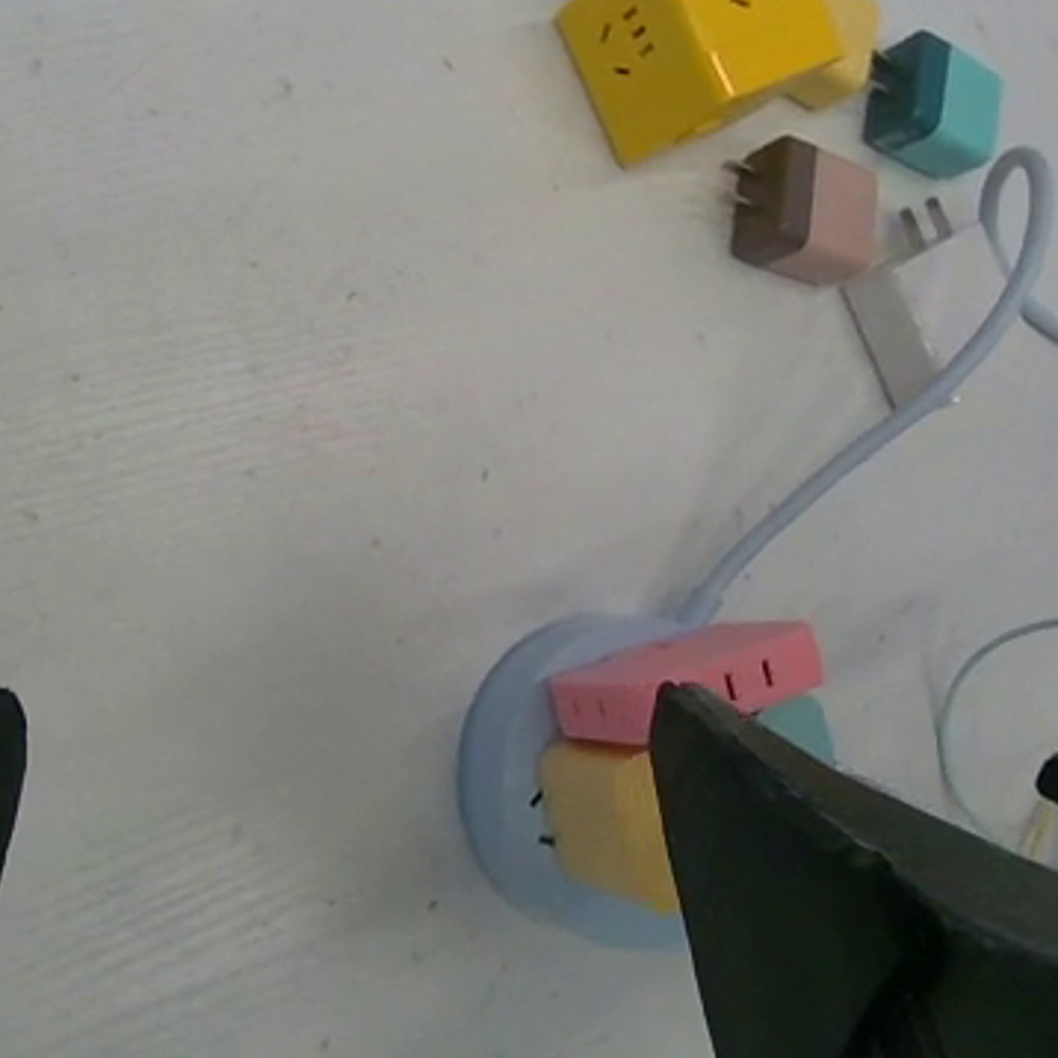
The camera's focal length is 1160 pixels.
<question>I'd like to know the width of the brown adapter at (808, 202).
A. 0.051m B. 0.024m</question>
<answer>A</answer>
<question>Estimate how far from the lens the brown adapter at (808, 202) is.
A. 0.279m B. 0.401m</question>
<answer>B</answer>
<question>Guess how far the yellow cube adaptor at (710, 13) is from the lens.
A. 0.090m B. 0.351m C. 0.178m</question>
<answer>B</answer>
